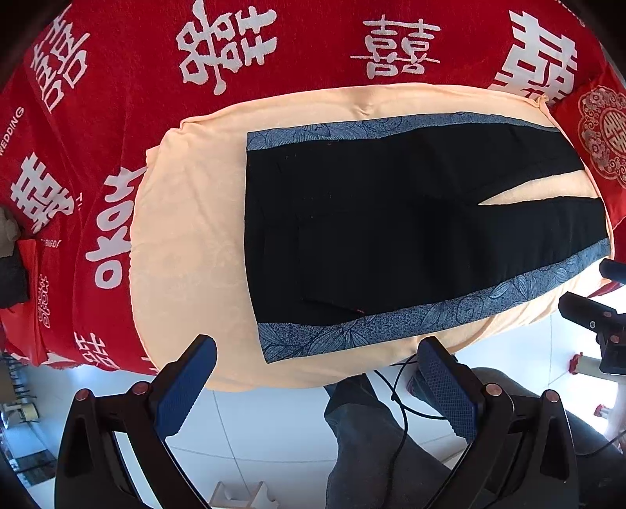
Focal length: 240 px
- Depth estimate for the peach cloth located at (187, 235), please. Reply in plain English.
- About 367 millimeters from the camera.
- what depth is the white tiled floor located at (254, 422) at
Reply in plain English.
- I'd estimate 795 millimeters.
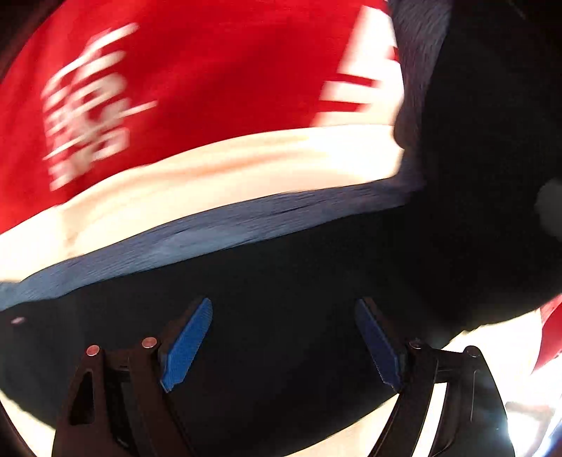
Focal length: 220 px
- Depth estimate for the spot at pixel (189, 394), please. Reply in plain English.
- About 106 millimeters from the camera.
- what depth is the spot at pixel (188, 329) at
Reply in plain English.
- I'd estimate 89 millimeters.
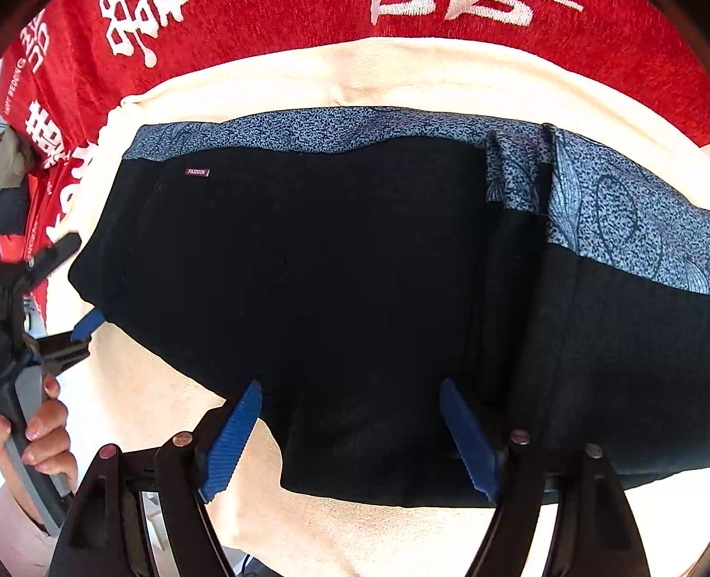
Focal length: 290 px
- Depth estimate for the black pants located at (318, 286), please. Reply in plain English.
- About 136 millimeters from the camera.
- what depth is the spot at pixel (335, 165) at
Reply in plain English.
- I'd estimate 146 millimeters.
